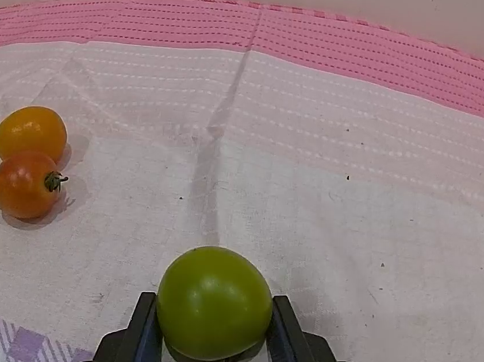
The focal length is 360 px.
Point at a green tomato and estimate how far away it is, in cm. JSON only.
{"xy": [213, 302], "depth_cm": 10.0}
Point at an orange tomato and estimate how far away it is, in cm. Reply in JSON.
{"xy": [31, 133], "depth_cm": 15.5}
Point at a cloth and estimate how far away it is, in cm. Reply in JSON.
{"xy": [330, 198], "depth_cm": 16.9}
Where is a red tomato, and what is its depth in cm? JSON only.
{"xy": [25, 185], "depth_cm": 13.7}
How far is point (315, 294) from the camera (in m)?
0.135
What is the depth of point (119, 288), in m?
0.133
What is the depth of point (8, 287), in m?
0.129
